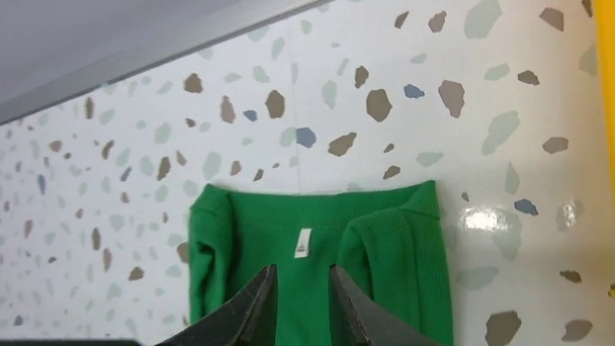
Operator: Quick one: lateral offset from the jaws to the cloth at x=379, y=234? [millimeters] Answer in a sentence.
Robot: To line the gripper up with the cloth at x=379, y=234, it needs to move 38 millimeters right.
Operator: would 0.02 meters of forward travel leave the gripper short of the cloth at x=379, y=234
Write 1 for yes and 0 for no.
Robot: 1
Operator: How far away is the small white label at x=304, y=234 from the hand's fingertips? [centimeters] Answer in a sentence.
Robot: From the end effector fingertips to the small white label at x=304, y=234 it is 9.9 centimeters.
